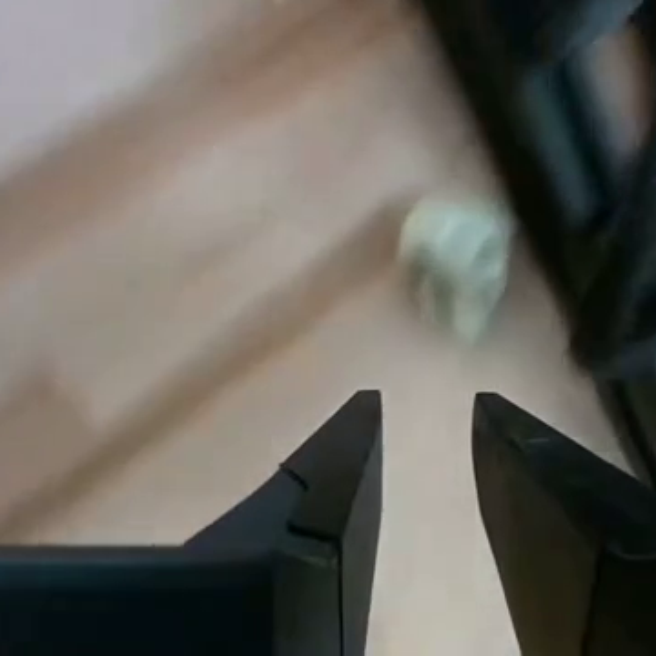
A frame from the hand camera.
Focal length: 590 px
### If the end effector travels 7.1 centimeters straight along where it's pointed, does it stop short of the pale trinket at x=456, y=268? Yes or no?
no

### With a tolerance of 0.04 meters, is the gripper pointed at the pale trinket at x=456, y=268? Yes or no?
yes

